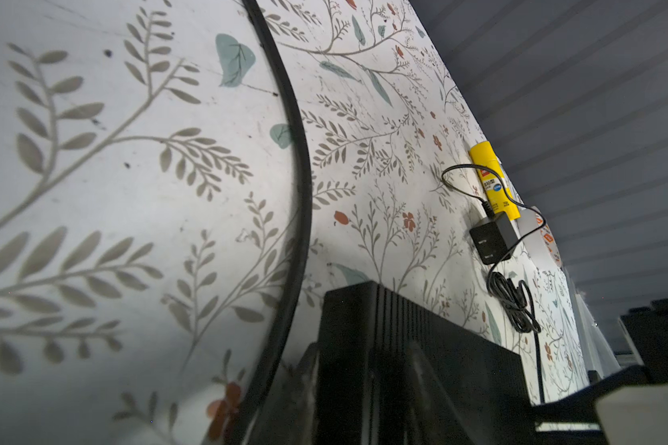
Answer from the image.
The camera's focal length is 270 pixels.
1. Which way — left or right — should the gripper slide to avoid the yellow glue stick @ 492,185?
(a) right
(b) left
(b) left
2. which direction in depth does the yellow glue stick @ 492,185 travel to get to the switch @ 456,351: farther from the camera or closer to it?
(a) farther
(b) closer
(b) closer
3. Toward the switch @ 456,351, does the black power adapter @ 492,239 need to move up or down in the image?
(a) up
(b) down
(b) down
4. Quick check: is the switch @ 456,351 to the left of the end effector?
(a) No
(b) Yes
(a) No
